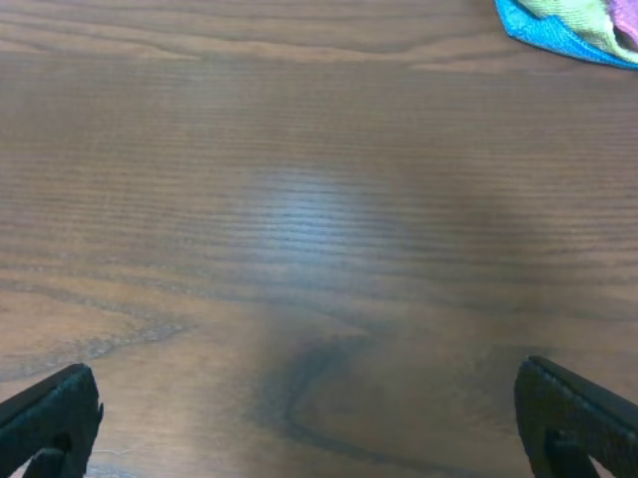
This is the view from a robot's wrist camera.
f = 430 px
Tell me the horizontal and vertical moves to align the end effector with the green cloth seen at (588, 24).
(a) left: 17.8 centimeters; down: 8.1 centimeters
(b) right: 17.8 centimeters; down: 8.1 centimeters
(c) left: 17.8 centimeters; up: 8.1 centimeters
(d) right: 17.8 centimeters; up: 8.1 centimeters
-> (d) right: 17.8 centimeters; up: 8.1 centimeters
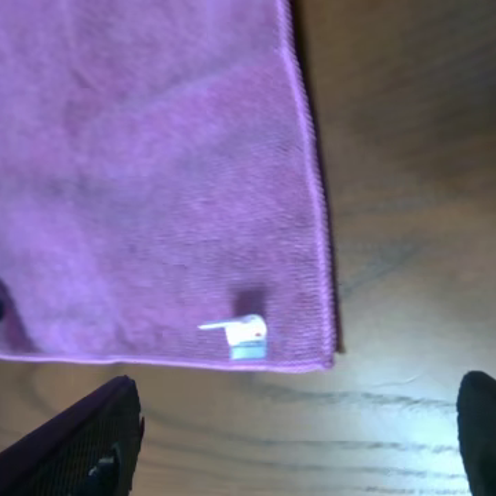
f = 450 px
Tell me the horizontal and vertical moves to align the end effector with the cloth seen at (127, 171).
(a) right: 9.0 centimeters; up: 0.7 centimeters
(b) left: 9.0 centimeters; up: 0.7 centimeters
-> (b) left: 9.0 centimeters; up: 0.7 centimeters
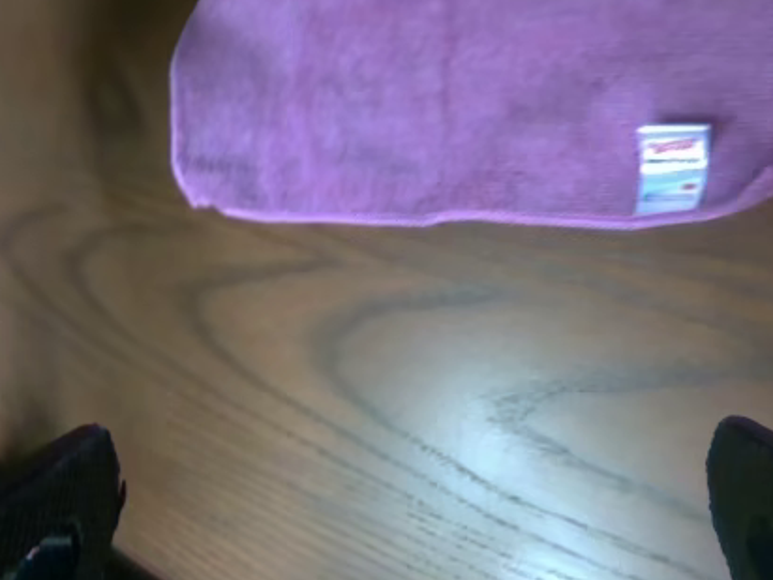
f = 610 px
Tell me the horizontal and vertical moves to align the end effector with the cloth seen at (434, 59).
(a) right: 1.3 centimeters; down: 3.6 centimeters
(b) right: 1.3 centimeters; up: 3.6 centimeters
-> (b) right: 1.3 centimeters; up: 3.6 centimeters
